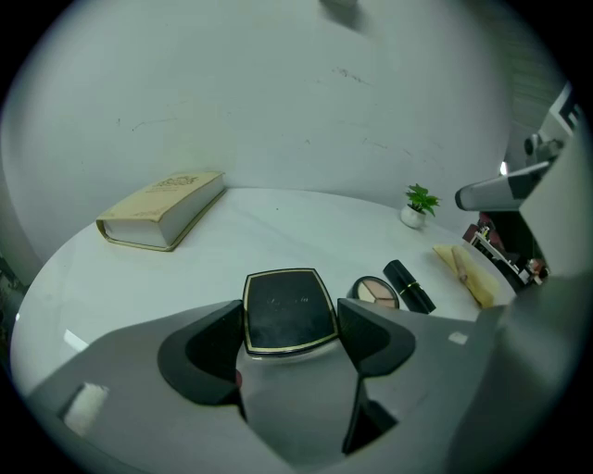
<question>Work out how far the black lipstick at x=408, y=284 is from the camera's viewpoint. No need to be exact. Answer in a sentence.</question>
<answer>From the viewpoint of this photo, the black lipstick at x=408, y=284 is 12 cm away.</answer>
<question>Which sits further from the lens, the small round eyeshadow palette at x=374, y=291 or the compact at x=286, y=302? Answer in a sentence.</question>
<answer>Of the compact at x=286, y=302 and the small round eyeshadow palette at x=374, y=291, the more remote from the camera is the small round eyeshadow palette.</answer>
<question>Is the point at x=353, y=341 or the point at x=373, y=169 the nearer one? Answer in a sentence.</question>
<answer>Of the point at x=353, y=341 and the point at x=373, y=169, the shallower in depth is the point at x=353, y=341.</answer>
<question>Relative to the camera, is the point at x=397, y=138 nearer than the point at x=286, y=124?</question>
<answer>no</answer>
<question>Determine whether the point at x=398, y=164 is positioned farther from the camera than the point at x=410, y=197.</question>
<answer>yes</answer>
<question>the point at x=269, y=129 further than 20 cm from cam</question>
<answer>yes</answer>
